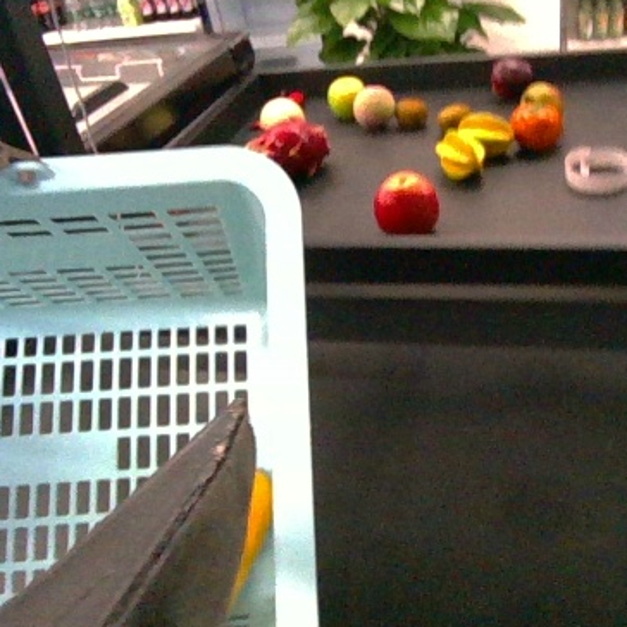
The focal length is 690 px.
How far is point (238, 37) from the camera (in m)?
1.578
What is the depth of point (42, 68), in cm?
80.1
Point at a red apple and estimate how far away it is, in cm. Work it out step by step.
Position in the image: (407, 204)
Edge pixels: (374, 202), (440, 202)
Size in pixels = 440 − 374 = 66 px
Actual size ≈ 9.3 cm
Distance from the camera = focal length × actual size ÷ size in pixels = 690 × 9.3 ÷ 66 = 97.2 cm
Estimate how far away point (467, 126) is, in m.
1.159
